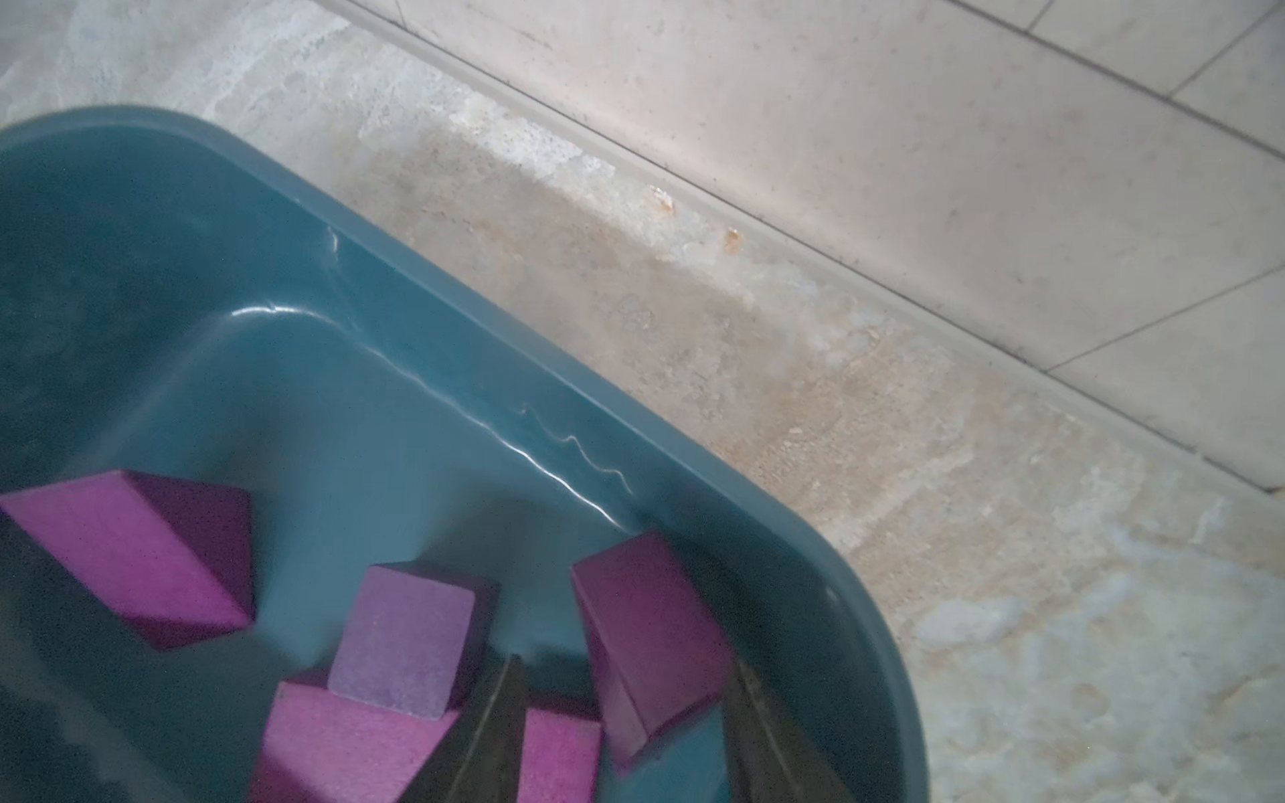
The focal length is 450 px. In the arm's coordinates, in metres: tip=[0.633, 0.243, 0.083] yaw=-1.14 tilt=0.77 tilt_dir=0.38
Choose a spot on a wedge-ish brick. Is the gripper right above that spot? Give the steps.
Wedge-ish brick: pixel (646, 613)
Spot straight below the gripper: (625, 662)
Error right in the picture ≈ 0.006 m
Error up in the picture ≈ 0.010 m
Picture right, in the arm's axes = (cos(yaw), sin(yaw)) = (cos(-1.14), sin(-1.14)) = (0.418, -0.909)
Picture up, in the arm's axes = (-sin(yaw), cos(yaw)) = (0.909, 0.418)
Move = error right · picture right + error up · picture up = 0.006 · (0.418, -0.909) + 0.010 · (0.909, 0.418) = (0.012, -0.001) m
New position = tip + move = (0.633, 0.243) + (0.012, -0.001) = (0.645, 0.242) m
Distance to move = √(0.012² + (-0.001)²) = 0.012 m
Lined up (within 0.02 m)? 0.012 < 0.02, so yes
